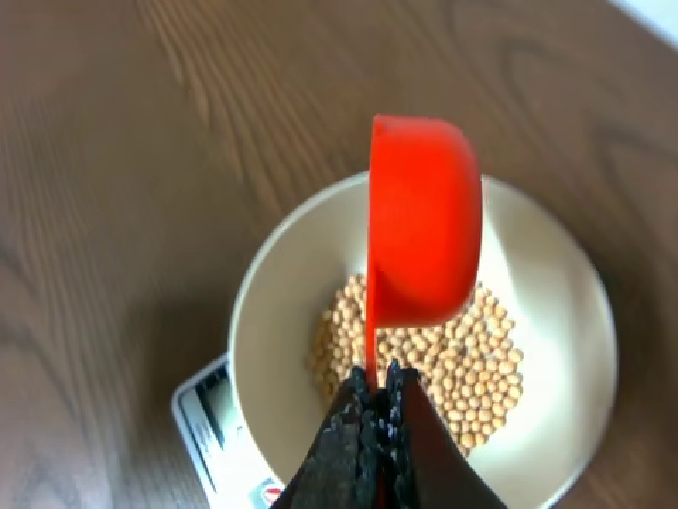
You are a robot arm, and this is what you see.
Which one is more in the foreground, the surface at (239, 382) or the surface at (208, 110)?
surface at (239, 382)
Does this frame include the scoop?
yes
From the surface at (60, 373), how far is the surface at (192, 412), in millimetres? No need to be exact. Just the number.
117
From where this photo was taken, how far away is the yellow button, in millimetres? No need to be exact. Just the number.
not found
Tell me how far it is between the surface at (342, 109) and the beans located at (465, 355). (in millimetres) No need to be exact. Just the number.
230
